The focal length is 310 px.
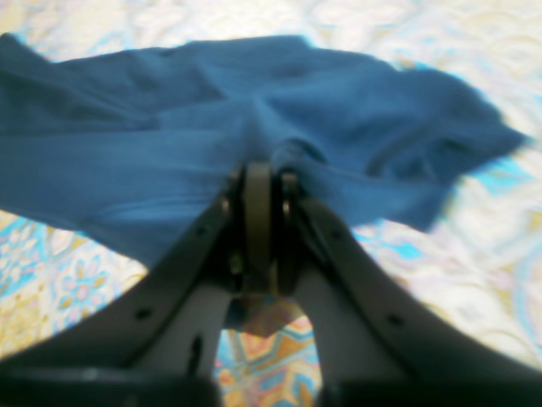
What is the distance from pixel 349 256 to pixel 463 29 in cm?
26.5

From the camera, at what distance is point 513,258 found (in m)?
0.19

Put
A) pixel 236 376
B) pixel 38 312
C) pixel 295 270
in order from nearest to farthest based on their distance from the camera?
pixel 295 270 < pixel 236 376 < pixel 38 312

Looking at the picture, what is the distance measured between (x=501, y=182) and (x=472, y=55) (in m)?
0.10

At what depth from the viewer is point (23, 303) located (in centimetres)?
32.1

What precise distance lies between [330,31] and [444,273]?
0.23 metres

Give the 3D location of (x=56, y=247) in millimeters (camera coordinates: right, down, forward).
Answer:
(-231, 48, 327)

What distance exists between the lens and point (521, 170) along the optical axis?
0.675ft

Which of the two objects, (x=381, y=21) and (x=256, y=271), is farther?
(x=381, y=21)

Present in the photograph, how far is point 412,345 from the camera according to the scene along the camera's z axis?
51mm

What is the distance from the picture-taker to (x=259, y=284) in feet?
0.34

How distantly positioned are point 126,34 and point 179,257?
43.1cm

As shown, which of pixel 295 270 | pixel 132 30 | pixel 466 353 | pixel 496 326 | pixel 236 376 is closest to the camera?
pixel 466 353

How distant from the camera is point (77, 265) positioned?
0.31 m

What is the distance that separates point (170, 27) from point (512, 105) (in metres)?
0.36

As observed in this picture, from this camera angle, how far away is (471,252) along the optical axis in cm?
20.2

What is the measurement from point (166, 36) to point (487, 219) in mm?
377

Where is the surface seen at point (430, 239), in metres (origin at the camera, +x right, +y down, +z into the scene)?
(0.108, 0.024, 0.211)

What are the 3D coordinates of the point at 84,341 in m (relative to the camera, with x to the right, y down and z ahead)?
(-0.031, 0.023, 0.050)

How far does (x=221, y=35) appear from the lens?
1.106 feet

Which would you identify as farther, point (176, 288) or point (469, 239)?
point (469, 239)

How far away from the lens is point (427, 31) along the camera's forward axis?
25.6 centimetres

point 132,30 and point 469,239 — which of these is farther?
point 132,30
